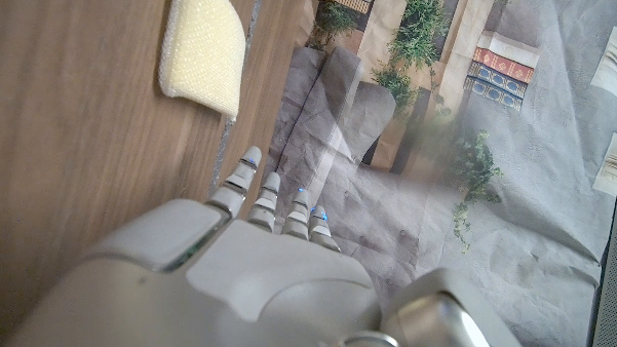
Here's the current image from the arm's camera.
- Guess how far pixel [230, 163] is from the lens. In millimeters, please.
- 311 mm
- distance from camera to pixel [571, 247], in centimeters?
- 51.5 cm
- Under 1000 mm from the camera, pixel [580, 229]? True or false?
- true
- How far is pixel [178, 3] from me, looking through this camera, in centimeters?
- 14.4 cm
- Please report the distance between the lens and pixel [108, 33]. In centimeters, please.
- 11.4 cm
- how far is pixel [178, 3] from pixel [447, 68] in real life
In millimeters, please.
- 565 mm
